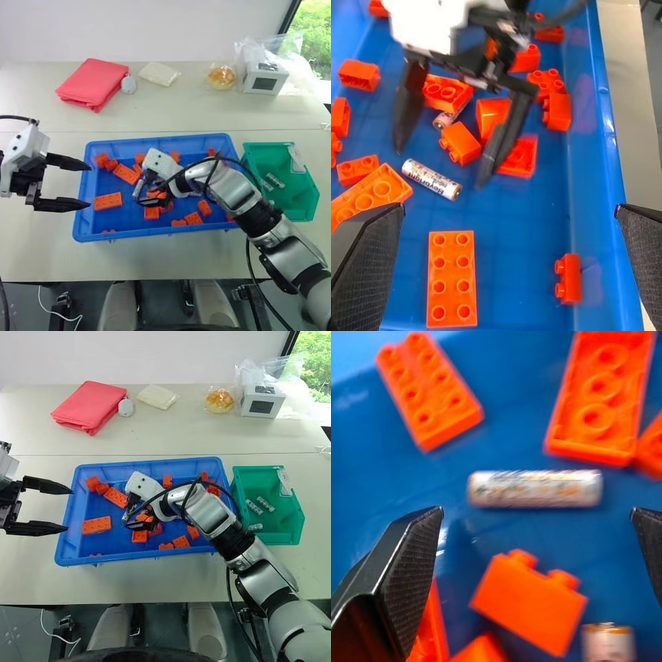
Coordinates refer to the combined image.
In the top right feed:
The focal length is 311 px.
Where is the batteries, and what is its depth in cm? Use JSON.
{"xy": [431, 178], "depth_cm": 22.4}
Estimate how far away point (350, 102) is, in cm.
26.9
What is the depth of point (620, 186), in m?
0.17
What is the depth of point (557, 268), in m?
0.20
